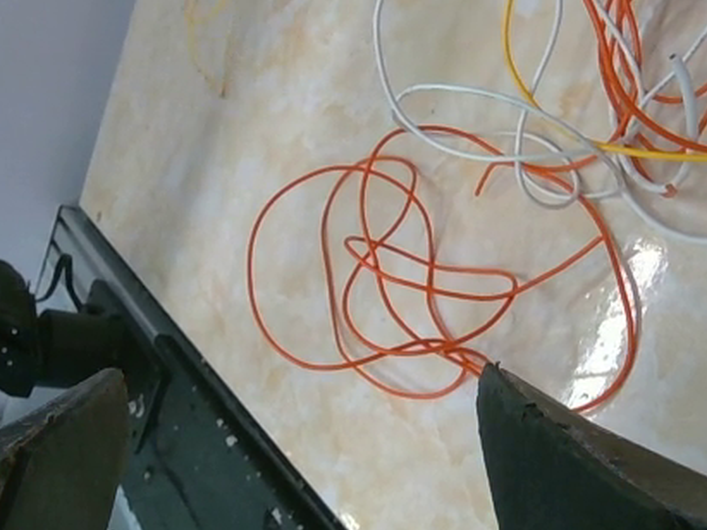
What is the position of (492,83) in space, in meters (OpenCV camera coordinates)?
(0.059, -0.077, 0.291)

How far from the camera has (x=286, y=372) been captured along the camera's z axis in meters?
0.369

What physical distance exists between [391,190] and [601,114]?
109 millimetres

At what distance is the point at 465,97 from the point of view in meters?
0.302

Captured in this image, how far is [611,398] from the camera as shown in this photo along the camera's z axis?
223 mm

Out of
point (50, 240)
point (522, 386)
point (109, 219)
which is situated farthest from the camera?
point (50, 240)

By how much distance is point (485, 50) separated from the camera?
0.979 feet

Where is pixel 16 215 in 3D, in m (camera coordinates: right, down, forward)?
(-0.389, -0.057, 0.760)

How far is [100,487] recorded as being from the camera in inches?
4.84

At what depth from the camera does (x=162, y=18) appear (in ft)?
2.076

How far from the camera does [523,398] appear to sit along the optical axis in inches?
4.84

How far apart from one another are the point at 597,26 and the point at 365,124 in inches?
5.39

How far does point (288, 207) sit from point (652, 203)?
221mm

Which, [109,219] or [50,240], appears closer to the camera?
[109,219]

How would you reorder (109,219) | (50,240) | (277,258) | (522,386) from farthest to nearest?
(50,240), (109,219), (277,258), (522,386)

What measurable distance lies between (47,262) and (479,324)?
0.660 m

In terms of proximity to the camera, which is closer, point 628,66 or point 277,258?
point 628,66

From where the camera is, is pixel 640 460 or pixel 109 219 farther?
pixel 109 219

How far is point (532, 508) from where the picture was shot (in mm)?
113

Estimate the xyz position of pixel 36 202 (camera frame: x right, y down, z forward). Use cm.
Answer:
(-36.8, -7.3, 76.8)

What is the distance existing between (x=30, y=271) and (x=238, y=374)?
0.503 m

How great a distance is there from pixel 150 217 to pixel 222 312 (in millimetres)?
173

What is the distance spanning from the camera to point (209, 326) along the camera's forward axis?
1.475 feet
